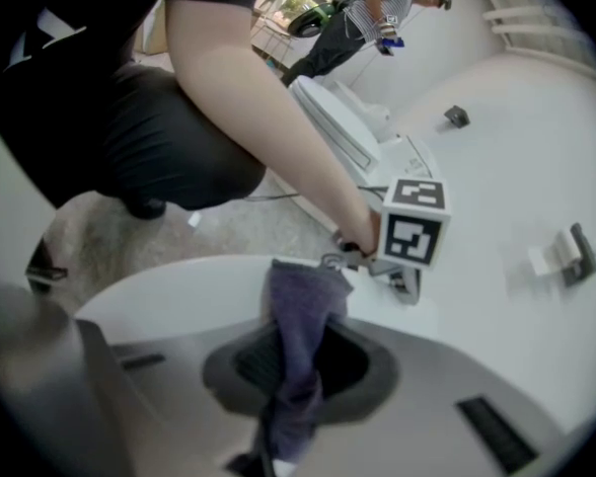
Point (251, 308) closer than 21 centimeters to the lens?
yes
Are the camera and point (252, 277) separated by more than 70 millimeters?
yes
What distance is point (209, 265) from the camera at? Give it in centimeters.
10.5 centimeters
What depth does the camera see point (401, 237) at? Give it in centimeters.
13.5 centimeters
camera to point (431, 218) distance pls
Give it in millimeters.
108 millimeters
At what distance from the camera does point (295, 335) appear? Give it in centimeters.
8.3 centimeters
